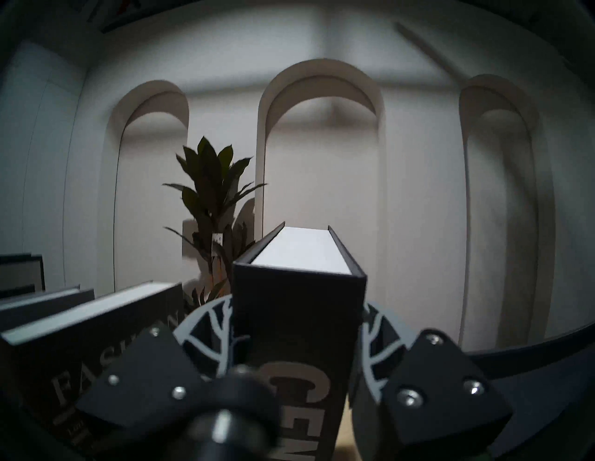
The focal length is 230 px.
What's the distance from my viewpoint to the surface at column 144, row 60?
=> 4.9 ft
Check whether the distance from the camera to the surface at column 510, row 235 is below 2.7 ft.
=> nope
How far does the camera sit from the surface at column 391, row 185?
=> 4.3 ft
